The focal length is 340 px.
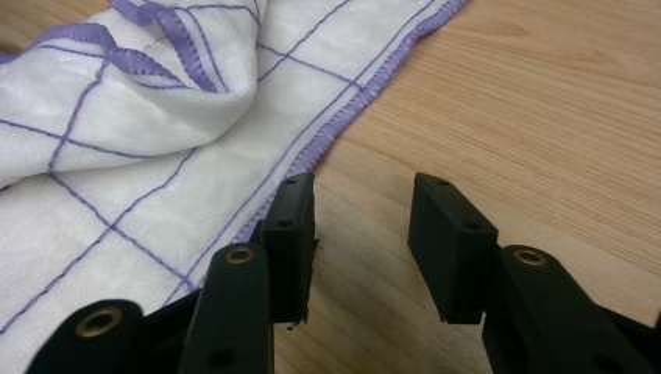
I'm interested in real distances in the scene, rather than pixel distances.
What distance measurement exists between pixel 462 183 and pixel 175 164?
105 mm

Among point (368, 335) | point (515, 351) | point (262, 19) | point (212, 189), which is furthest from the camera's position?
point (262, 19)

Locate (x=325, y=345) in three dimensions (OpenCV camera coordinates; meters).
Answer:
(-0.001, 0.045, 0.096)

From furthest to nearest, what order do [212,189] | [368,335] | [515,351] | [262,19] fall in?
[262,19]
[212,189]
[368,335]
[515,351]

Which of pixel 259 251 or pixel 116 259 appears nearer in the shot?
pixel 259 251

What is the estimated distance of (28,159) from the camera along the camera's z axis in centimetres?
11.0

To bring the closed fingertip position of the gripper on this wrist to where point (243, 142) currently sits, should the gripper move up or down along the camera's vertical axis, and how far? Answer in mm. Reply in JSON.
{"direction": "up", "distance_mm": 24}

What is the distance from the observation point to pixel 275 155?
0.127m

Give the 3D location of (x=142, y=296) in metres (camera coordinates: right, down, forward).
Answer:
(-0.057, 0.033, 0.102)

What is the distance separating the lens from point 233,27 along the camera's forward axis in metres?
0.128

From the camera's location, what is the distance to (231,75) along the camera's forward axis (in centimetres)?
12.4

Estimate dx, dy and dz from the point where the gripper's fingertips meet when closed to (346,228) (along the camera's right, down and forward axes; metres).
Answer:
(-0.003, 0.007, 0.001)

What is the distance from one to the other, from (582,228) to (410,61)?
3.67 inches

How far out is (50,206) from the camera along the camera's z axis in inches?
4.69

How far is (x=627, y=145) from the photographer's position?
0.415 ft

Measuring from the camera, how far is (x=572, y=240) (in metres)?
0.109

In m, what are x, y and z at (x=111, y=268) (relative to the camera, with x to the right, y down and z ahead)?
(-0.070, 0.026, 0.107)

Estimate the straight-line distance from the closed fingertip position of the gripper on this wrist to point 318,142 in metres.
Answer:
0.031

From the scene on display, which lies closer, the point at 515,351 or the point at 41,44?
the point at 515,351

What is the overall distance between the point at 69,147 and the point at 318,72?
96 millimetres

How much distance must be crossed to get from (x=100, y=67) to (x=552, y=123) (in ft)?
0.552

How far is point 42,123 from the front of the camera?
0.363 ft

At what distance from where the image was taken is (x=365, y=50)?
15.1 centimetres

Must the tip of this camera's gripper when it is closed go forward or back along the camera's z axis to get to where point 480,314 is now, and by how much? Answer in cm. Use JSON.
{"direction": "back", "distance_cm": 4.0}

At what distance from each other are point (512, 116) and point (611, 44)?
2.72 inches

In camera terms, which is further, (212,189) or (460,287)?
(212,189)

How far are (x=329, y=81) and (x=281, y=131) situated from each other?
32 mm
